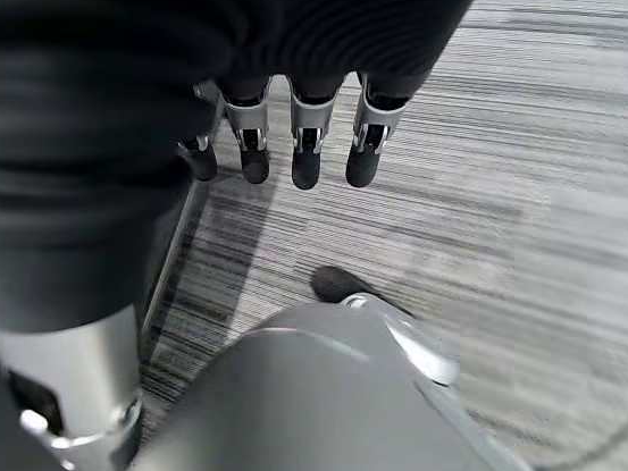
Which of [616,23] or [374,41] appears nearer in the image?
[374,41]

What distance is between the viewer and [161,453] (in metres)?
0.11

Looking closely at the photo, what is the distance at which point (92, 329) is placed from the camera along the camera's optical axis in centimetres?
5.9

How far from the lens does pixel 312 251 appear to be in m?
0.66

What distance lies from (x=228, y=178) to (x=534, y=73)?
0.57 meters

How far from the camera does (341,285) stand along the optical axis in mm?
627

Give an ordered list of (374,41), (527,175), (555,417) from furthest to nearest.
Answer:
(527,175), (555,417), (374,41)

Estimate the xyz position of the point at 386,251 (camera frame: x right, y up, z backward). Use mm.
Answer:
(123, -28, -630)

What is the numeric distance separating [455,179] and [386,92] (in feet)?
1.86

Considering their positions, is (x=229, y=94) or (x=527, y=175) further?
(x=527, y=175)

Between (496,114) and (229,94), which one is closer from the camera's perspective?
(229,94)

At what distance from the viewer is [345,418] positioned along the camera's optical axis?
15.2 centimetres

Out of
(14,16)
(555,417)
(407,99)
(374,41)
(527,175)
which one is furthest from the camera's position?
(527,175)

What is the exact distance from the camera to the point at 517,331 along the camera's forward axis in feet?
1.83

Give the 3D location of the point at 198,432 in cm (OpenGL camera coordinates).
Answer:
(-4.1, -7.0, -11.8)

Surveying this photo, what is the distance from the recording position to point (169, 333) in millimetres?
681

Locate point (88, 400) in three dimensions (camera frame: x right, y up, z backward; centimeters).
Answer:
(-4.4, -3.2, -6.3)

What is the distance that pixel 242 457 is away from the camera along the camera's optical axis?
0.381 feet

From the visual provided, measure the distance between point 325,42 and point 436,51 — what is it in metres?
0.03

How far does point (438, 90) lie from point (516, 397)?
522 millimetres

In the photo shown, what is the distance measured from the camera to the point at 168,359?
667 mm

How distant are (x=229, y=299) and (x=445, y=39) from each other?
24.90 inches

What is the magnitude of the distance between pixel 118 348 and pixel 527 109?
0.73 meters
